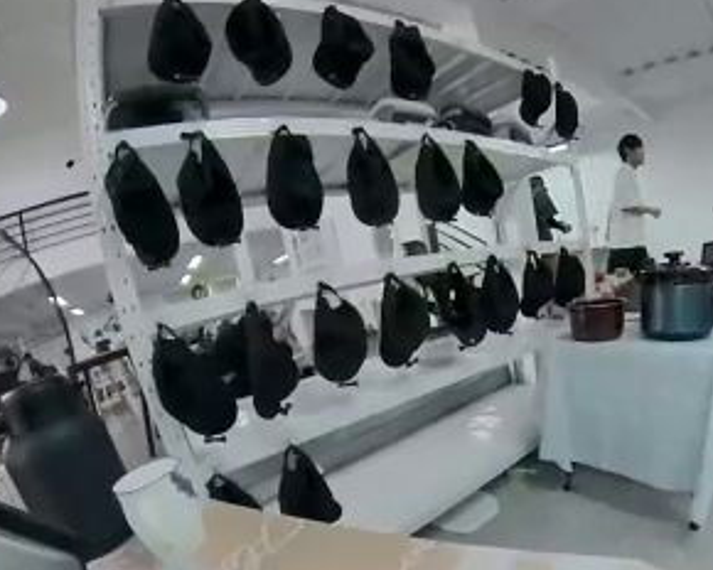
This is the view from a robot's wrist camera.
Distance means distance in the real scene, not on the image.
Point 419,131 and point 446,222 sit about 0.31 m from each other.
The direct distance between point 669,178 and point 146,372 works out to 5.65 m.
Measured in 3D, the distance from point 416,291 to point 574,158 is 1.36 m.
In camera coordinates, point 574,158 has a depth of 1.78 m.
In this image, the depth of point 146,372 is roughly 0.77 m.
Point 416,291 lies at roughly 1.08 m from the camera.
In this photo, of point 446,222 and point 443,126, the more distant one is point 443,126.
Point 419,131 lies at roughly 1.24 m from the camera.
